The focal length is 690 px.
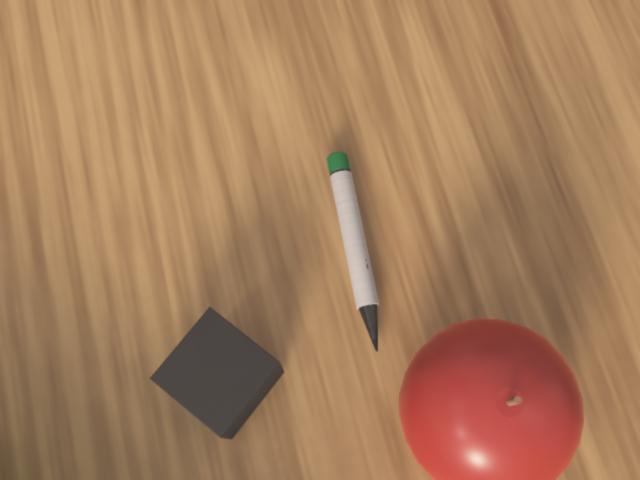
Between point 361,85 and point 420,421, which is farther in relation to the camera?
point 361,85

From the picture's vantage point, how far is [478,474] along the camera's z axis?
0.24m

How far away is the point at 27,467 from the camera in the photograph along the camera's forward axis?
0.29 meters

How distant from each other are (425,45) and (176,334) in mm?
190

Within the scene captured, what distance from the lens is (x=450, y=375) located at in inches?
9.68

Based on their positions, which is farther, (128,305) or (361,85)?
(361,85)

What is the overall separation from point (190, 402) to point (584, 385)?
17.0 cm

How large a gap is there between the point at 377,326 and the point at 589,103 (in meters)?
0.16

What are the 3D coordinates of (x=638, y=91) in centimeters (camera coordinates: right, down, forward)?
(15.9, -7.4, 34.4)

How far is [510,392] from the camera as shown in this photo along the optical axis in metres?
0.24

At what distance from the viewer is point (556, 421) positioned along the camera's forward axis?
23.9cm

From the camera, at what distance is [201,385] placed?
10.51 inches

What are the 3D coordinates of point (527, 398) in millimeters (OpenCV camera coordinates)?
(72, 55, 238)

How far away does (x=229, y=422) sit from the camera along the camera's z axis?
263 millimetres

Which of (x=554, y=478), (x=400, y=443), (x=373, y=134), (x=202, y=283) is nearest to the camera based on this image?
(x=554, y=478)

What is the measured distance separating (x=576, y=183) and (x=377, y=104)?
10.3 centimetres

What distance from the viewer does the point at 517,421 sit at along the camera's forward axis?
23.6 cm
